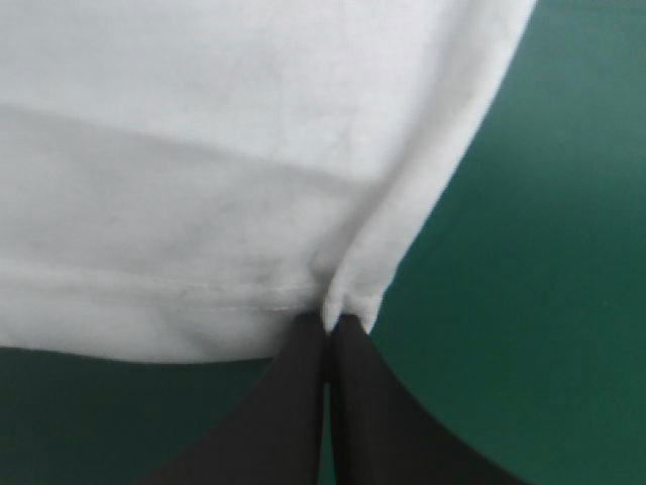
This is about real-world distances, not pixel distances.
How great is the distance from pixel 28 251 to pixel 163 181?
3.2cm

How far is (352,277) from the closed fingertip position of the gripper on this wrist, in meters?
0.022

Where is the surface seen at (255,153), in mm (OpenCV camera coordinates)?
(-13, -13, 98)

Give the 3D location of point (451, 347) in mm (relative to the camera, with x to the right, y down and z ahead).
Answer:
(34, 33, 130)

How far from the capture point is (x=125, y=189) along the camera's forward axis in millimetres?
98

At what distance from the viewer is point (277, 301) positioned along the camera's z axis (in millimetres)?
115

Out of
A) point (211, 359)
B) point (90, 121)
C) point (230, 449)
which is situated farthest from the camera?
point (211, 359)

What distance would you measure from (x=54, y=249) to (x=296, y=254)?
0.050 m

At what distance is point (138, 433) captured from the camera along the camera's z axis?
135 mm

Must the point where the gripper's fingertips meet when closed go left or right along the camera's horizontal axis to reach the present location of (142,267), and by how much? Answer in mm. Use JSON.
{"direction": "left", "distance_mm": 40}

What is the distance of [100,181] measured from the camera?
97 millimetres

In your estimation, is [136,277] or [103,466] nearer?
[136,277]

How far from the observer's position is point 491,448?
0.153 metres

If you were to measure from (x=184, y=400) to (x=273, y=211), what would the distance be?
6.1 cm

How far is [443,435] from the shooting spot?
7.1cm

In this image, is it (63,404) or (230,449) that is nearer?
(230,449)

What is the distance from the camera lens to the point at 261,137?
96mm

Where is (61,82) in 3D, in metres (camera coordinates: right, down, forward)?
(-0.046, -0.024, 0.088)

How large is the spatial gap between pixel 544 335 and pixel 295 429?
86 mm

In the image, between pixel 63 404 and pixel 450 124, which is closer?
pixel 450 124

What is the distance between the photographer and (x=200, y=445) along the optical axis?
6.8cm

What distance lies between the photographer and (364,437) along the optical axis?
70 mm

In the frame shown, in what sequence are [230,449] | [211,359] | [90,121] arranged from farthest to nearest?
[211,359]
[90,121]
[230,449]

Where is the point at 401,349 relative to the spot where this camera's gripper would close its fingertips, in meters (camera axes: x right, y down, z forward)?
(0.019, 0.001, 0.007)

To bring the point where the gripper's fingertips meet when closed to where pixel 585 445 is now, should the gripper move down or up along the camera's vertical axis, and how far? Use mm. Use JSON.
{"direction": "down", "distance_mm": 38}

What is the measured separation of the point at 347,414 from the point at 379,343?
51 millimetres
